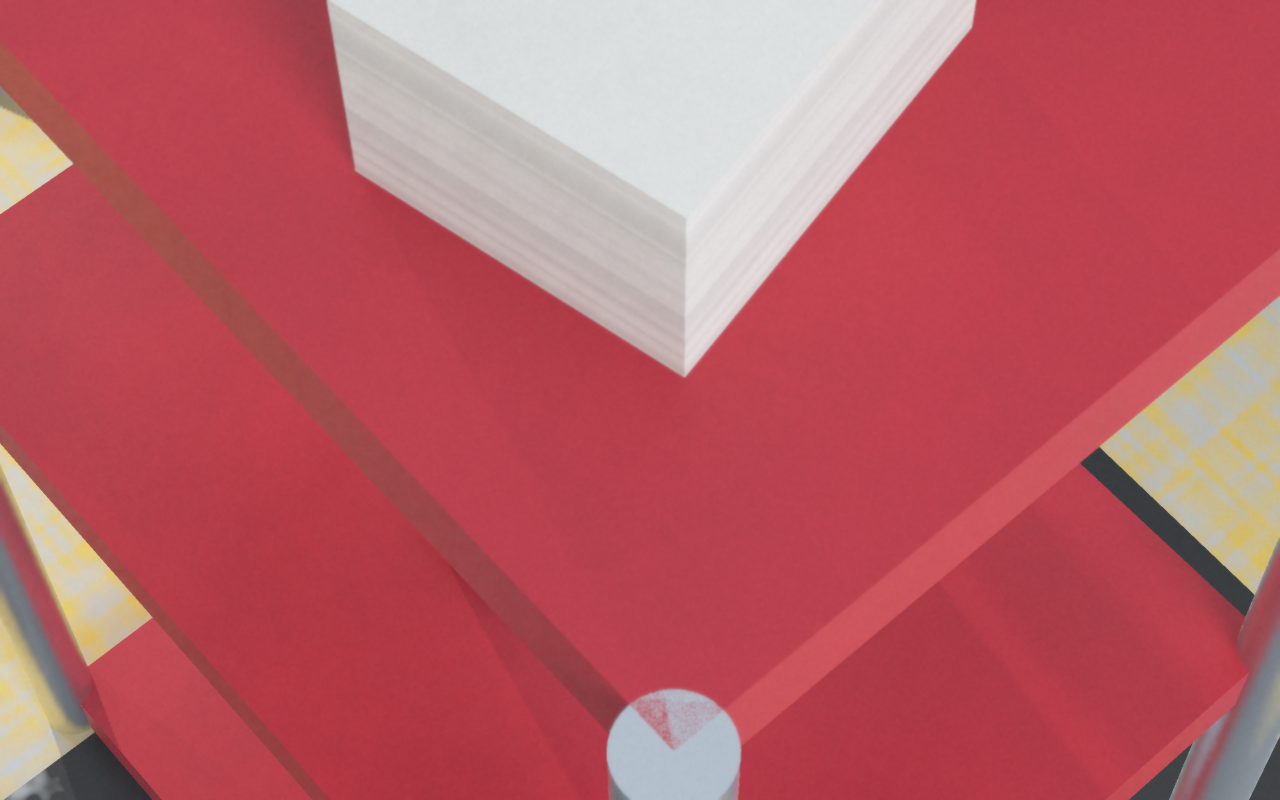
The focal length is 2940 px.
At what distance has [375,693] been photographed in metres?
0.542

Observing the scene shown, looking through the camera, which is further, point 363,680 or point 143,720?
point 143,720

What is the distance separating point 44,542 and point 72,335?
0.745ft

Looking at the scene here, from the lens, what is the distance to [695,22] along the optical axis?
12.94 inches

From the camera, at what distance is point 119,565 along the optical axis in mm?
559

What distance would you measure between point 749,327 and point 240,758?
1.391 feet

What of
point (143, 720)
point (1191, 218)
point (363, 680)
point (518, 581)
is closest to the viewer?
point (518, 581)

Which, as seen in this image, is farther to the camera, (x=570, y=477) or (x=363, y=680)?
(x=363, y=680)

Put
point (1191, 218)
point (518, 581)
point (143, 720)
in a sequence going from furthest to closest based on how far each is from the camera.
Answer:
1. point (143, 720)
2. point (1191, 218)
3. point (518, 581)

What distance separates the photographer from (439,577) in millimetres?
553

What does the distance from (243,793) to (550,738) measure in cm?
22.5

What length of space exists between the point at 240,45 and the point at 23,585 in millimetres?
344

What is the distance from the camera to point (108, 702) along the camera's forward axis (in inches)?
29.69

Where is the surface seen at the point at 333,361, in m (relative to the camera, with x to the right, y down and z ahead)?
(-0.036, -0.005, 0.349)

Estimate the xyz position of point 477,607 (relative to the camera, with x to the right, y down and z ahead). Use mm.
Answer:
(-30, 39, 550)

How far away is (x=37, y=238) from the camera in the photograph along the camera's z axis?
23.20 inches

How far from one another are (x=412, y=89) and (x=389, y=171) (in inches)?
0.90

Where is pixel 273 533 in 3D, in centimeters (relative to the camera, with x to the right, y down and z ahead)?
(-6.9, 2.5, 55.7)

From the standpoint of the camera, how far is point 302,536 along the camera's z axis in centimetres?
55.7

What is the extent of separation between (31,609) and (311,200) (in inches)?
14.34

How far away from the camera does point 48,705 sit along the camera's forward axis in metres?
0.751

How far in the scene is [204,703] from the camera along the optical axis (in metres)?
0.754
